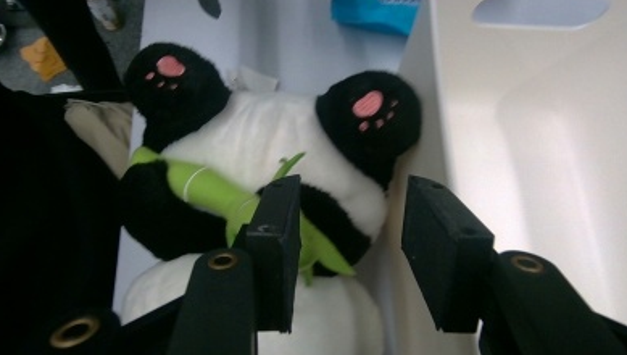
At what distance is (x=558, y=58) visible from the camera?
256 mm

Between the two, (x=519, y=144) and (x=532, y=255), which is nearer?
(x=532, y=255)

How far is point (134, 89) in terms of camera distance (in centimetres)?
17.3

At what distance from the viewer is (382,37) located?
0.336m

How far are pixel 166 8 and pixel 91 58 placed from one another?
0.856 feet

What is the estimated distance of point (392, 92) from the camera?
162mm

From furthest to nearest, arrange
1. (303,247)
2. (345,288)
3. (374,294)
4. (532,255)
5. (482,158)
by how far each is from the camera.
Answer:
(482,158) > (374,294) > (345,288) > (303,247) > (532,255)

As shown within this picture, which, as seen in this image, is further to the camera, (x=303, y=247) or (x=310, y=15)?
(x=310, y=15)

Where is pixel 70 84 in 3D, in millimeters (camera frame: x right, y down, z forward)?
(-759, -290, 1098)

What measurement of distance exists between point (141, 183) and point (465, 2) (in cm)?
21.3

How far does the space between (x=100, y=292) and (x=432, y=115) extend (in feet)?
1.157

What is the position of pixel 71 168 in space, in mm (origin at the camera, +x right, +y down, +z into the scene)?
(-244, -9, 355)

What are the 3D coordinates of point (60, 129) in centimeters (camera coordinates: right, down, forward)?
(-26.9, -5.1, 37.5)

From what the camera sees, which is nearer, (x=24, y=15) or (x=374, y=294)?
(x=374, y=294)

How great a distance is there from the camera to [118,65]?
1.128 m

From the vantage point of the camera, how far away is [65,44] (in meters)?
0.488

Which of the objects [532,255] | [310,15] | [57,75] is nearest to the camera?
[532,255]

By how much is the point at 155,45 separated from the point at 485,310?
7.36 inches

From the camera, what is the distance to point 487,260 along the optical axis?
69 millimetres

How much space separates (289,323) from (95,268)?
33.8 centimetres

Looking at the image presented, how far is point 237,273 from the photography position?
0.216 ft

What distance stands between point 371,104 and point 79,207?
319 mm

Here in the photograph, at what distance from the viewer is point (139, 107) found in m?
0.176
